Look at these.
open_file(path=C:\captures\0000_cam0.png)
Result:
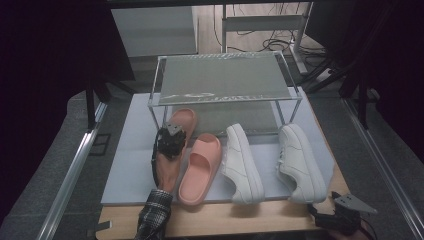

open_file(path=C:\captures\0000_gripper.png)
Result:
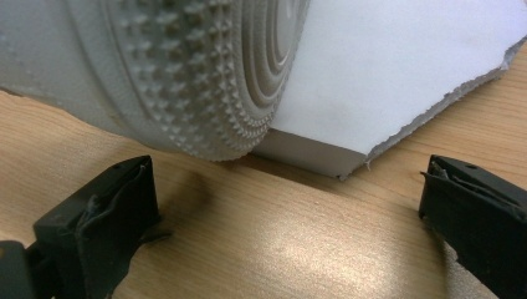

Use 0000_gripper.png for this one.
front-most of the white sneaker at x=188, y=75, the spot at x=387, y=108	white sneaker at x=188, y=75
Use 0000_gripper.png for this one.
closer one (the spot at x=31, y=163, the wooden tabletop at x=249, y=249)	wooden tabletop at x=249, y=249
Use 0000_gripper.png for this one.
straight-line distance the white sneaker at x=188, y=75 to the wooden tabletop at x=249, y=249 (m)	0.07
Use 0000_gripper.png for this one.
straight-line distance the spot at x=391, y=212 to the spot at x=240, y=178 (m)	0.06
